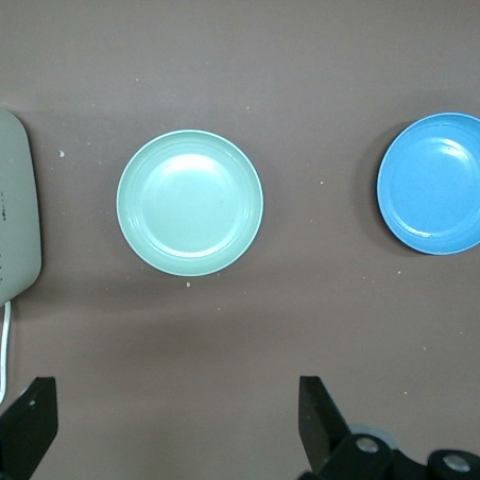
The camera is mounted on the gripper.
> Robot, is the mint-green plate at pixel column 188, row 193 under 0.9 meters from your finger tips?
Yes.
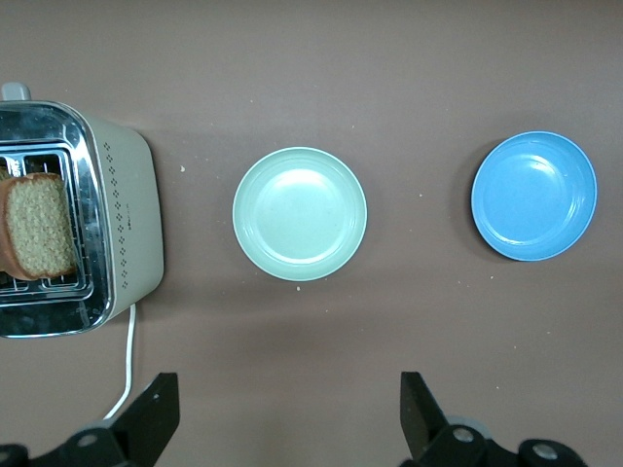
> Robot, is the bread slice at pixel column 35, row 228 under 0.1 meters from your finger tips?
No.
